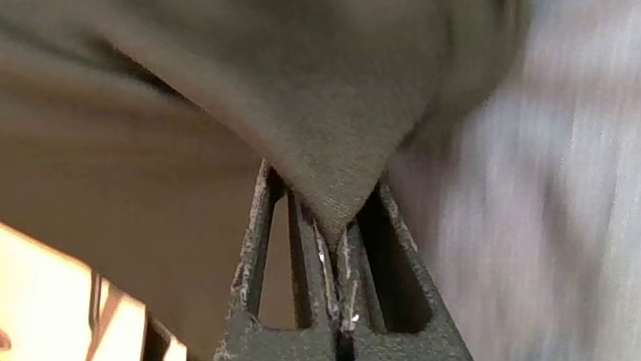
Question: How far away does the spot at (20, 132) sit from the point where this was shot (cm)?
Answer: 18.3 centimeters

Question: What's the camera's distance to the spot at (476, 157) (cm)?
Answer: 16.5 centimeters

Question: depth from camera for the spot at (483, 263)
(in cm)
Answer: 17.7 centimeters

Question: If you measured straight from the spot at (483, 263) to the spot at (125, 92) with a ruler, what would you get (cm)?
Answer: 11.6 centimeters

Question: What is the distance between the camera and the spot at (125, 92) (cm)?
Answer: 16.0 centimeters

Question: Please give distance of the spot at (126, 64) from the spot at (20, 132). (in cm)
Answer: 5.2 centimeters

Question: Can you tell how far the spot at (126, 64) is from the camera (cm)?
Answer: 16.2 centimeters

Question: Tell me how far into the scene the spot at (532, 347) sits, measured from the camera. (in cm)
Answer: 18.1 centimeters

